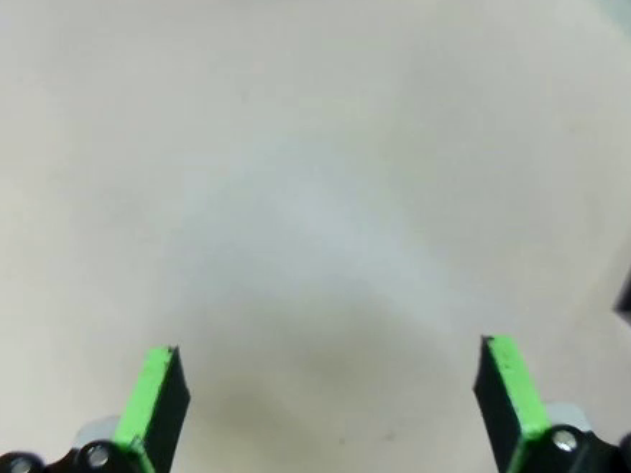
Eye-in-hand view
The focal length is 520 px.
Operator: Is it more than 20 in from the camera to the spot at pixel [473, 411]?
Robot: no
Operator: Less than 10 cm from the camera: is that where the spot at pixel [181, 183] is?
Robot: no
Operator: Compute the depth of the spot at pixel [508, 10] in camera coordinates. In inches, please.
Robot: 11.4 in
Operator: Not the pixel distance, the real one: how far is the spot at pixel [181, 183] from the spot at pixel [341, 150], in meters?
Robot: 0.084 m
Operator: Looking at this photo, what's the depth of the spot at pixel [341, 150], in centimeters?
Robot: 27.0 cm
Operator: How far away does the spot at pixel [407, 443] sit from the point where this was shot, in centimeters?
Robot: 26.8 cm
